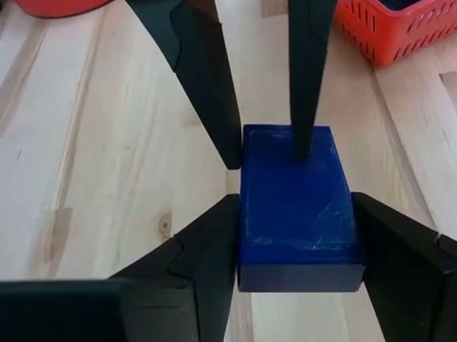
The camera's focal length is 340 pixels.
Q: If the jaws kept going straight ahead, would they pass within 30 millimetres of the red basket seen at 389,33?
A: no
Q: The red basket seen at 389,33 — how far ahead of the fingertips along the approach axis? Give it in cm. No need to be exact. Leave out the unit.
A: 11
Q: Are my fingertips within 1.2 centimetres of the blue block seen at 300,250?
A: no
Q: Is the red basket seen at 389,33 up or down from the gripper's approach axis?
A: up
